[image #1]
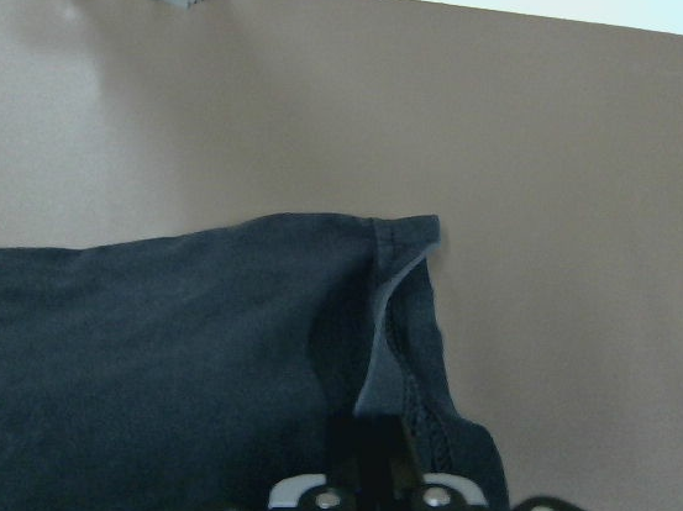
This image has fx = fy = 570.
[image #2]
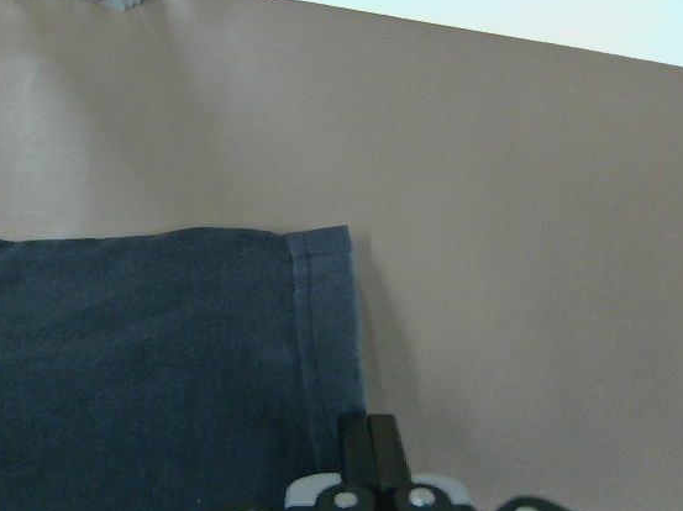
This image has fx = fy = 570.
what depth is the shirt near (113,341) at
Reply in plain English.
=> In this image, the depth of the shirt near (113,341) is roughly 19.4 centimetres.
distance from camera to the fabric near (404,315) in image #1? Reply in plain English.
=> From the lens, the fabric near (404,315) in image #1 is about 20.3 centimetres away.
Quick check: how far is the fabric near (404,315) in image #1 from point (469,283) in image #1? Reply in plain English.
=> Measured in 3D, the distance from the fabric near (404,315) in image #1 to point (469,283) in image #1 is 3.7 centimetres.
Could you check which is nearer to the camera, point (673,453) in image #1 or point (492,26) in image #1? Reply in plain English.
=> In the depth comparison of point (673,453) in image #1 and point (492,26) in image #1, the closer one is point (673,453) in image #1.
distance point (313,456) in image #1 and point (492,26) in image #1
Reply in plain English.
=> As the crow flies, point (313,456) in image #1 to point (492,26) in image #1 is 24.5 centimetres.
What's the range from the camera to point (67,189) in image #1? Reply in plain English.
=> From the lens, point (67,189) in image #1 is about 22.7 centimetres away.
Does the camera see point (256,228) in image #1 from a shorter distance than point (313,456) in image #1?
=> no
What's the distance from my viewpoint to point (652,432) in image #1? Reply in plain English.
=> The range from the camera to point (652,432) in image #1 is 20.0 centimetres.
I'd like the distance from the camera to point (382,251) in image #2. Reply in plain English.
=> Point (382,251) in image #2 lies at roughly 24.4 centimetres from the camera.
